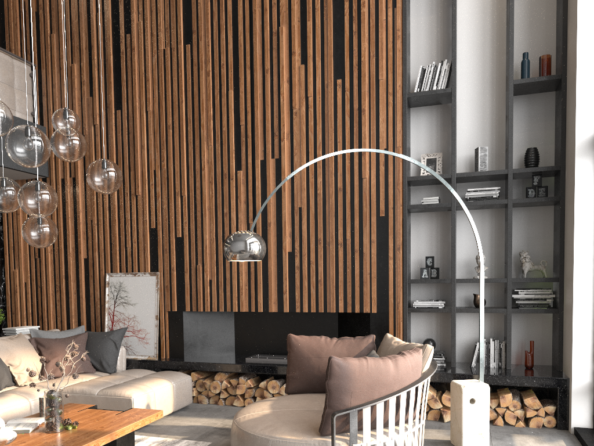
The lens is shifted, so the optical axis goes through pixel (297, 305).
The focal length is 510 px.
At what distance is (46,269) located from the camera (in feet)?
20.8

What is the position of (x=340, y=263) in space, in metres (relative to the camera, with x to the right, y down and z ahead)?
(0.44, -0.43, 5.16)

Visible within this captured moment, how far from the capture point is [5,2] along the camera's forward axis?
6.30 metres

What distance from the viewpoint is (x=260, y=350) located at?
5.99 m

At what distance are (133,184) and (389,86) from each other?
3035mm

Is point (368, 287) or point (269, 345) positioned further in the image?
point (269, 345)

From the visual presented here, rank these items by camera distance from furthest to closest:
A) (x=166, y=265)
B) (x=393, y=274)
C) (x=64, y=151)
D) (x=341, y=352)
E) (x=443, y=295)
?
(x=166, y=265)
(x=443, y=295)
(x=393, y=274)
(x=341, y=352)
(x=64, y=151)

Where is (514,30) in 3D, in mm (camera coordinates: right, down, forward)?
(2139, -2707, 4999)

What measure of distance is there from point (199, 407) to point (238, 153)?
276cm

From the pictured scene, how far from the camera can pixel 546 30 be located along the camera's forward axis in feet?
16.1

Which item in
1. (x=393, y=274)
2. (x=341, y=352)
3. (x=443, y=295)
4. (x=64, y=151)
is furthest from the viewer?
(x=443, y=295)

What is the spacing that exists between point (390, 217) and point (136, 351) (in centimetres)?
322

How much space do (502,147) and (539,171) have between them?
54 cm

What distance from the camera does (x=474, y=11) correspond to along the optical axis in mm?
5102

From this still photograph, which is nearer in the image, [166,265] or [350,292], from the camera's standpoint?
[350,292]

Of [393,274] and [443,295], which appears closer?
[393,274]

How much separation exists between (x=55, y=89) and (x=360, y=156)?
152 inches

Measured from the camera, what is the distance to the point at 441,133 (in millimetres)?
5262

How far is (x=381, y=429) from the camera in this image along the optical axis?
3.10 meters

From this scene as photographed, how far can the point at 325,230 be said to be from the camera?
5205 mm

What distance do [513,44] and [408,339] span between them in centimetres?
294

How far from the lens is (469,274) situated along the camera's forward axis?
525cm

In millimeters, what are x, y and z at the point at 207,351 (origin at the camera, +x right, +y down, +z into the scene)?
(-1049, 530, 5944)
